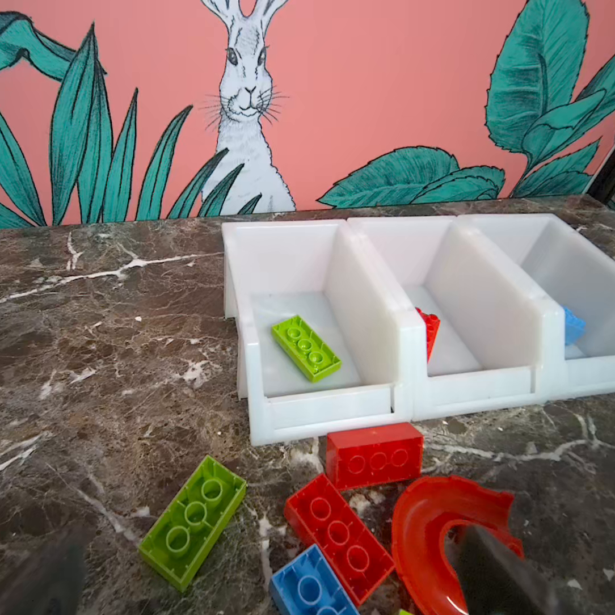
Avoiding the blue brick at (313, 601): gripper up or down in frame?
[1] up
[2] down
1
In the photo, is the blue brick at (313, 601) right or left of the lime green brick at (177, 544)?
[1] right
[2] left
1
